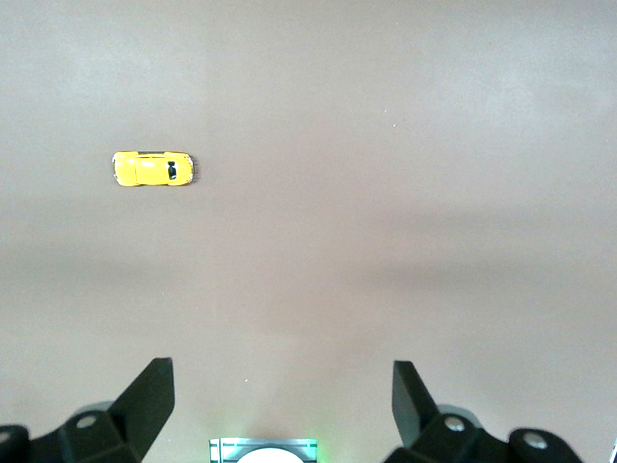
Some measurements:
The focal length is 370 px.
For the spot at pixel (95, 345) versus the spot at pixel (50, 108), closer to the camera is the spot at pixel (50, 108).
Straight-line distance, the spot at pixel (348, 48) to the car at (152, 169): thirty-one centimetres.
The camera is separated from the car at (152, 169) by fifty centimetres.
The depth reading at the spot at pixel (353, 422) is sixty-seven centimetres.
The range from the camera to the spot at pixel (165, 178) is fifty-one centimetres.
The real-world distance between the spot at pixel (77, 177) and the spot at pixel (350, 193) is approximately forty centimetres.
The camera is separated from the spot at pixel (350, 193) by fifty-five centimetres.
